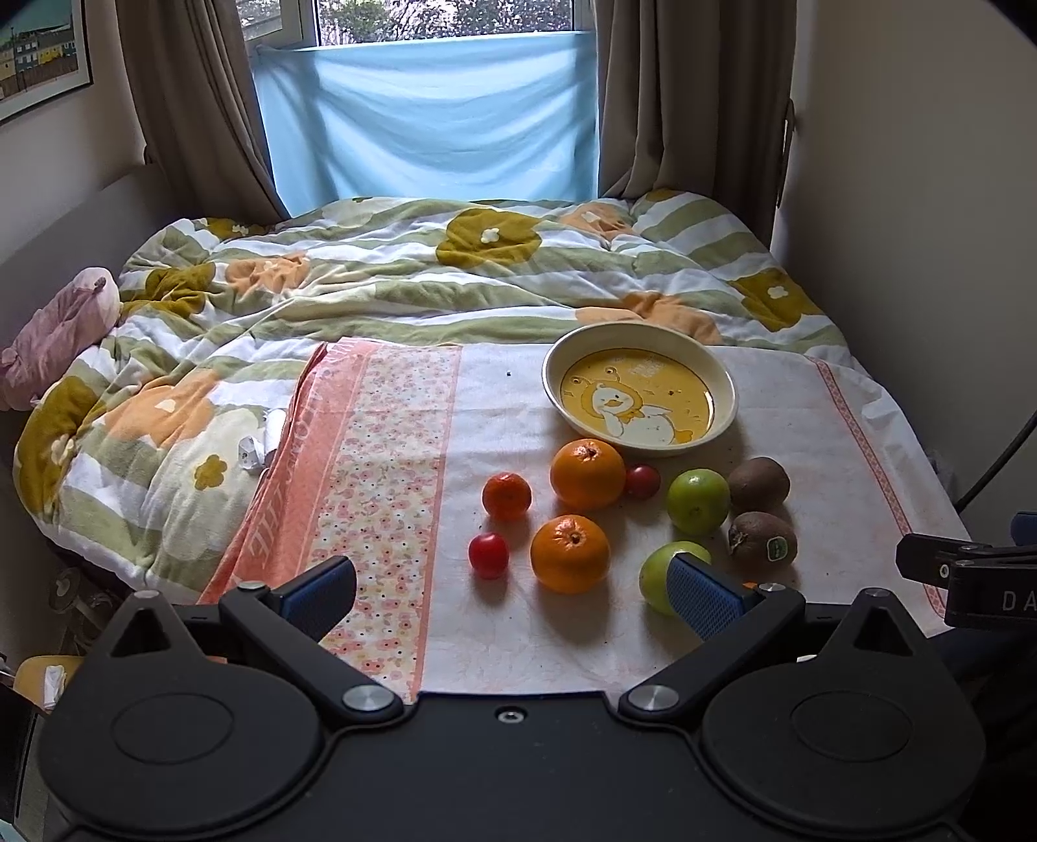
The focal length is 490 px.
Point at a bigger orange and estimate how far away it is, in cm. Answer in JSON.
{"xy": [570, 545], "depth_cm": 32.7}
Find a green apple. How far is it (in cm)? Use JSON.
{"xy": [700, 495], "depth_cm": 35.1}
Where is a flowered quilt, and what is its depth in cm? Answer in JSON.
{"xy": [131, 475], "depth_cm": 64.6}
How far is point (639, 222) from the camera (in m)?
1.235
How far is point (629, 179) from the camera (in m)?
1.261
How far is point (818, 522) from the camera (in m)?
0.375
